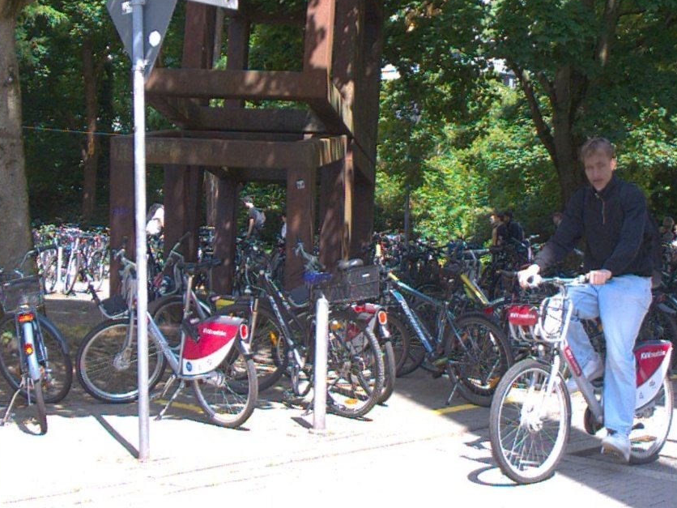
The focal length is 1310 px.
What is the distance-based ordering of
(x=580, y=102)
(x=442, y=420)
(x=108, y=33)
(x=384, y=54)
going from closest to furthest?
(x=442, y=420) < (x=580, y=102) < (x=384, y=54) < (x=108, y=33)

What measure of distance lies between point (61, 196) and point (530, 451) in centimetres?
3842

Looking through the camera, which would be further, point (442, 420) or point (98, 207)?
point (98, 207)

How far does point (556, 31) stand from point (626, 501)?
7.58 m

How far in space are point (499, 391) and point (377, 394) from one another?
1.65 meters

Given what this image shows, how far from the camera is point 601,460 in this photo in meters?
8.04

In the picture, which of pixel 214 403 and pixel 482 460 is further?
pixel 214 403

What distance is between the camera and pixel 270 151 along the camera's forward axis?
13607 mm

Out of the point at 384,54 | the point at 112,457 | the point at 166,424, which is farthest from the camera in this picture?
the point at 384,54

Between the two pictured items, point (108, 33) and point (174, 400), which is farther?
point (108, 33)

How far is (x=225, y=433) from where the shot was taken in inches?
329

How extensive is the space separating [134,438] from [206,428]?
621 mm

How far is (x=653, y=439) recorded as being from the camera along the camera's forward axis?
8448 millimetres

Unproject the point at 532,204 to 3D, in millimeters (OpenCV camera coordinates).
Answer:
(6331, -1547, 43080)

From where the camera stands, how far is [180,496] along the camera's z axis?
7.79m

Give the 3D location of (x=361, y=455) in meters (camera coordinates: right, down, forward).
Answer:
(0.14, 1.14, 7.86)

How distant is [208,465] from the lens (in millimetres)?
7281

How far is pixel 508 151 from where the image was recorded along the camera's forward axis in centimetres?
3679

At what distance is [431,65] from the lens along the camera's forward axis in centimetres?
2337

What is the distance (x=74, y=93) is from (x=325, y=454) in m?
37.3

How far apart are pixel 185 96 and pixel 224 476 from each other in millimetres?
7832

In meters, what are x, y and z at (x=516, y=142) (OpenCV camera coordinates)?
(5.09, -3.05, 37.61)

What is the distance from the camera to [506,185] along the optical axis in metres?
40.2
